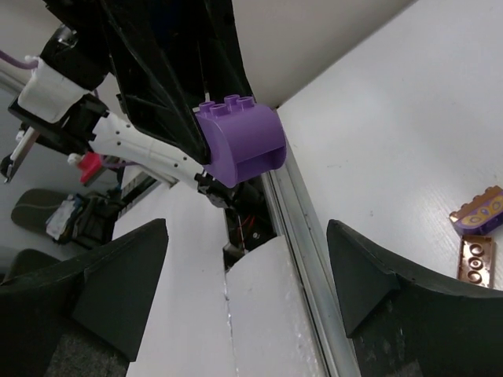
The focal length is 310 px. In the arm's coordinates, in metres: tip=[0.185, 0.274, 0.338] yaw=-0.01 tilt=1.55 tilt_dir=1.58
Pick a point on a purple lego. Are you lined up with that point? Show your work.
Purple lego: pixel (244, 133)
Where the gripper would land if it went straight down: (424, 344)
Gap right in the picture ≈ 0.015 m, ignoring height (the point only appears left of the landing spot because of the viewpoint)
Gap up in the picture ≈ 0.037 m
Picture right, in the arm's axes = (cos(yaw), sin(yaw)) = (cos(-0.01), sin(-0.01)) = (1.000, -0.010)
Picture up, in the arm's axes = (-sin(yaw), cos(yaw)) = (0.010, 1.000)
Move = gap right · picture right + gap up · picture up = 0.015 · (1.000, -0.010) + 0.037 · (0.010, 1.000) = (0.015, 0.037) m
New position = tip + move = (0.185, 0.274) + (0.015, 0.037) = (0.200, 0.311) m
Length of the move = √(0.015² + 0.037²) = 0.040 m
Lined up (within 0.02 m)? 0.040 ≥ 0.02, so no
